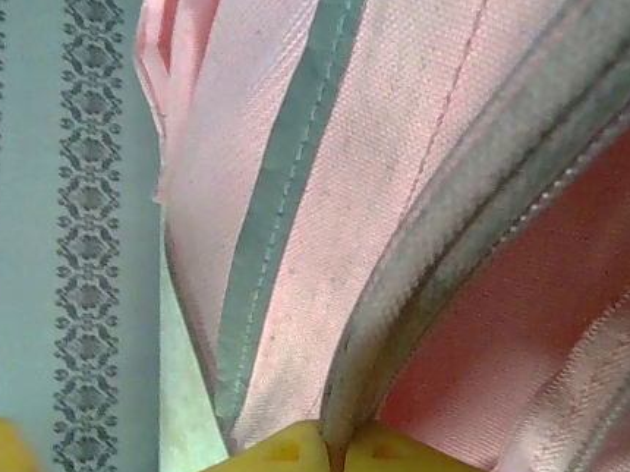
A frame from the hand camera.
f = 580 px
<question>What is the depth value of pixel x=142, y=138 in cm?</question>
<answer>~74.1cm.</answer>
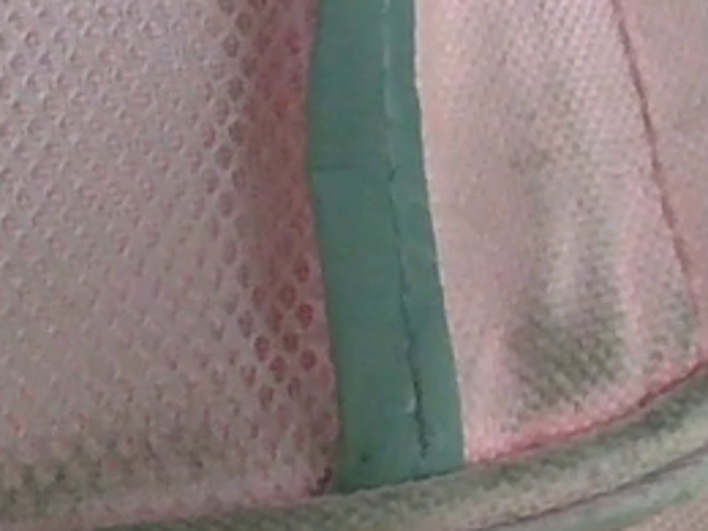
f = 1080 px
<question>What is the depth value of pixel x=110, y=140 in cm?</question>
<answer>~8.0cm.</answer>
